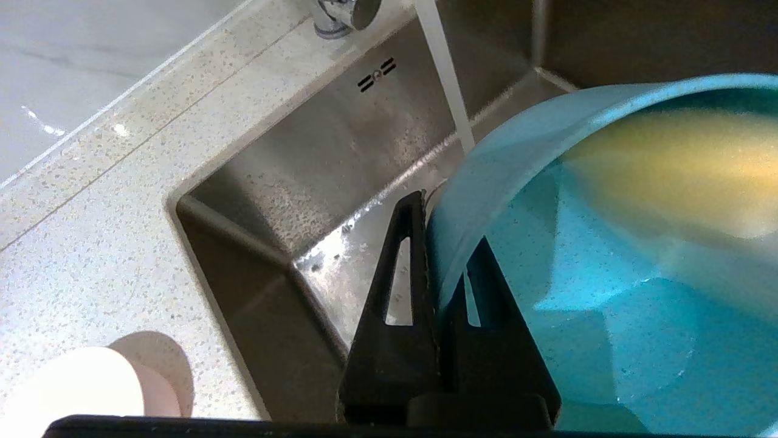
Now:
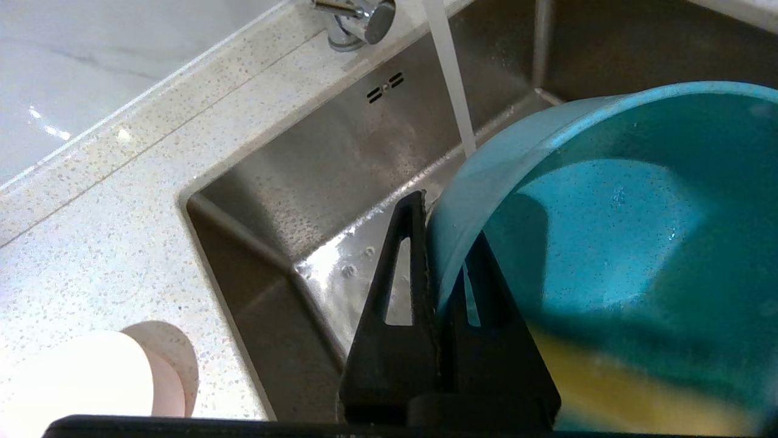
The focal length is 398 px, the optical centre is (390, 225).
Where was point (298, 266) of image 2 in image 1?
[297, 263]
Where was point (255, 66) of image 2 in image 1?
[240, 59]
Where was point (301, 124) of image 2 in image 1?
[290, 118]
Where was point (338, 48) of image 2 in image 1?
[325, 35]
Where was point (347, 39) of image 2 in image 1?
[334, 25]
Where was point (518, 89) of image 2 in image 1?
[516, 69]
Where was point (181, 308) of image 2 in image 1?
[173, 316]
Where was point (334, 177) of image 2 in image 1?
[328, 171]
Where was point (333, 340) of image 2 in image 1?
[336, 338]
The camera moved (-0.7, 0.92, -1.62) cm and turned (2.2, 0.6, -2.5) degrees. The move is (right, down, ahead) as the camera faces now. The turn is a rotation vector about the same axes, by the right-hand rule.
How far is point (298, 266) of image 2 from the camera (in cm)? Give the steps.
Same point in image 1: (297, 263)
Lens distortion: small
Without the rotation = (297, 263) rotated by (-2.2, -0.6, 2.5) degrees = (290, 274)
Parallax in x = 290 - 298 = -8 px, too small to triangulate
Depth ~ 56.5 cm
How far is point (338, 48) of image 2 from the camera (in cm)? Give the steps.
Same point in image 1: (325, 35)
Lens distortion: small
Without the rotation = (325, 35) rotated by (-2.2, -0.6, 2.5) degrees = (330, 50)
Parallax in x = 330 - 338 = -8 px, too small to triangulate
Depth ~ 45.2 cm
